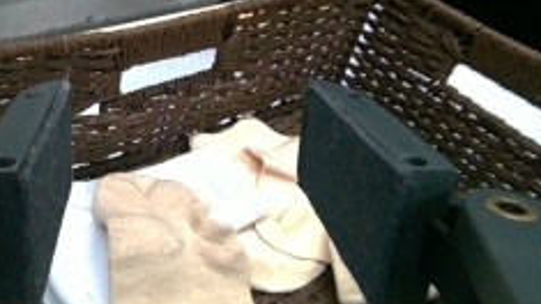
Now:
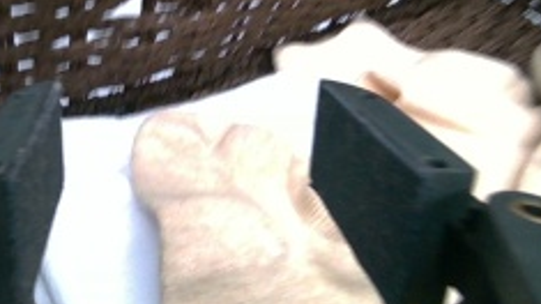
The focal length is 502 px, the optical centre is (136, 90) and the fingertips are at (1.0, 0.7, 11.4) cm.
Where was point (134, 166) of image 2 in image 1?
[94, 204]
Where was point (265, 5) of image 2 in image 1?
[179, 107]
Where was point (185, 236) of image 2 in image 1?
[122, 234]
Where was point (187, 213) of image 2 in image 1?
[123, 222]
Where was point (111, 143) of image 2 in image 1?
[81, 194]
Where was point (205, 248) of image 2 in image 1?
[133, 240]
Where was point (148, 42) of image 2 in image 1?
[104, 131]
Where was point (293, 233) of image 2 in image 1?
[187, 237]
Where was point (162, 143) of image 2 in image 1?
[112, 192]
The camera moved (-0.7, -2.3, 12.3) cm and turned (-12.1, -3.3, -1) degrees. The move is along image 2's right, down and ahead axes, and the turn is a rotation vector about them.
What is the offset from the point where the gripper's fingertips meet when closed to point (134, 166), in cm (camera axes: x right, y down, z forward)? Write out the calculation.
In image 1: (94, 204)
Lens distortion: small
Without the rotation = (94, 204) rotated by (12.1, 3.3, 1) degrees = (123, 95)
Shift in y = 95 - 166 = -71 px
Pixels from centre = 95 - 90 = 5 px
Depth = (focal length * move down - pixels from centre * move ahead) / shift = (502 * (-2.3) - 5 * 12.3) / (-71) = (-1154.6 - 61.5) / (-71) = -1216.1 / (-71) = 17.1 cm
Right of the camera = (x - centre x) * depth / focal length = (134 - 136) * 17.1 / 502 = -0.1 cm
Down from the camera = (y - centre y) * depth / focal length = (166 - 90) * 17.1 / 502 = 2.6 cm
Offset = (right, down, depth) - fingertips = (-0.1, 2.6, 17.1) - (1.0, 0.7, 11.4) = (-1.1, 1.9, 5.7) cm
Would closing now pinch that exact spot? no
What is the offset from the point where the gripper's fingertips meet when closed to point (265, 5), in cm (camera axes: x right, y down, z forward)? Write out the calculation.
In image 1: (179, 107)
Lens distortion: small
Without the rotation = (179, 107) rotated by (12.1, 3.3, 1) degrees = (210, 1)
Shift in x = 210 - 265 = -55 px
Pixels from centre = 210 - 136 = 74 px
Depth = (focal length * move right - pixels from centre * move ahead) / shift = (502 * (-0.7) - 74 * 12.3) / (-55) = (-351.4 - 910.2) / (-55) = -1261.6 / (-55) = 22.9 cm
Right of the camera = (x - centre x) * depth / focal length = (265 - 136) * 22.9 / 502 = 5.9 cm
Down from the camera = (y - centre y) * depth / focal length = (5 - 90) * 22.9 / 502 = -3.9 cm
Offset = (right, down, depth) - fingertips = (5.9, -3.9, 22.9) - (1.0, 0.7, 11.4) = (4.9, -4.6, 11.5) cm
Would closing now pinch that exact spot? no
